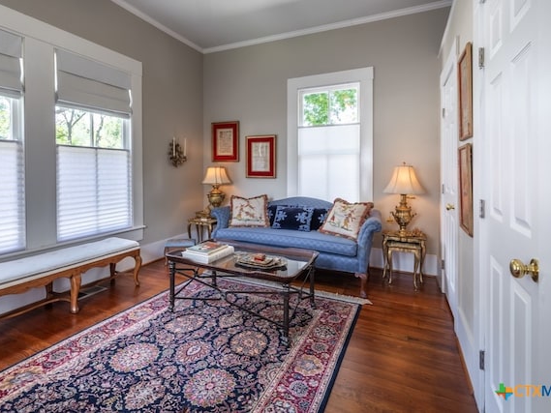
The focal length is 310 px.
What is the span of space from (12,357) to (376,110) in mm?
4186

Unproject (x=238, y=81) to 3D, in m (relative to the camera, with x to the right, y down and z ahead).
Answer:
(-0.57, -1.92, 4.72)

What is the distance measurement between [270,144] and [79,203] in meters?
2.53

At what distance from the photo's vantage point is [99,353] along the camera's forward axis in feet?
6.70

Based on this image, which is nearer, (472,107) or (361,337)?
(472,107)

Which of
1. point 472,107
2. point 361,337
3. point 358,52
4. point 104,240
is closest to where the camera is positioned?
point 472,107

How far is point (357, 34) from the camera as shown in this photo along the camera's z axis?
3.97m

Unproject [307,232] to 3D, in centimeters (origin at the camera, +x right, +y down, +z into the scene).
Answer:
(38, 31, 365)

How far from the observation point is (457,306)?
2.32 meters

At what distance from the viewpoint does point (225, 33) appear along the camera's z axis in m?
4.32

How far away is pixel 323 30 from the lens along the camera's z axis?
4.13 meters

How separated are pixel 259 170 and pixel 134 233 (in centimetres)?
193

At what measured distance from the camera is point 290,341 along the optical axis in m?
2.19

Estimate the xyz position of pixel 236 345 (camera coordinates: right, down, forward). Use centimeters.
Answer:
(-27, 97, 214)

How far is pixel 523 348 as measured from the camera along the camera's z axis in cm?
105

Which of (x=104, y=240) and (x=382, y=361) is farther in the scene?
(x=104, y=240)

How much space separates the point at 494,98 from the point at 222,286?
2.74 meters

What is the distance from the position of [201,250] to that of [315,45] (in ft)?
10.6

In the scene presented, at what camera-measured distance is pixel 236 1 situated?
350 centimetres

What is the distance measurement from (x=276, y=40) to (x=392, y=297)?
12.3 ft

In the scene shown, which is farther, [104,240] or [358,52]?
[358,52]

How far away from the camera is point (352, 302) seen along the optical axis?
2906 mm

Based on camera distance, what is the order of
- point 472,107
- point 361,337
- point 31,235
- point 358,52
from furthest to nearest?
1. point 358,52
2. point 31,235
3. point 361,337
4. point 472,107
